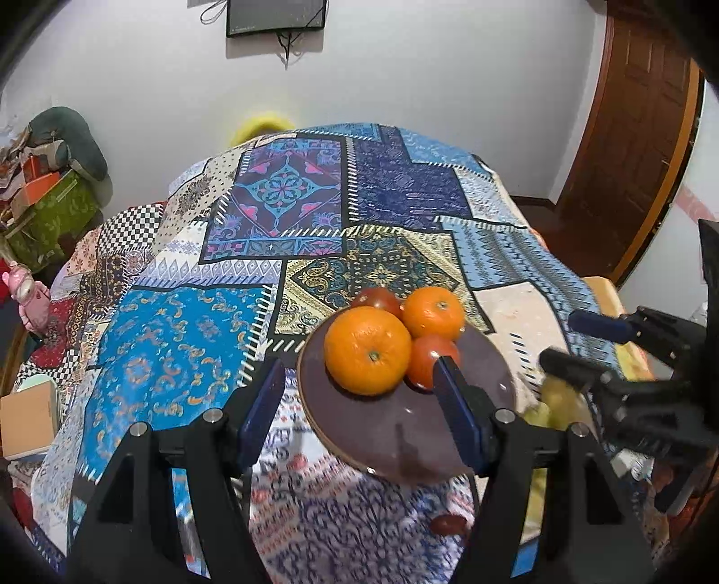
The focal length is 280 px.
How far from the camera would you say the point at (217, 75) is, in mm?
783 mm
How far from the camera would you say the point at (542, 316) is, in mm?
281 mm
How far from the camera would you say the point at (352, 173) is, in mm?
421 mm
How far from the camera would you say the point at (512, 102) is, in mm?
1167 mm
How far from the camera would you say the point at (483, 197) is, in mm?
458 mm
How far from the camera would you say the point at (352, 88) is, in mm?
1010 mm
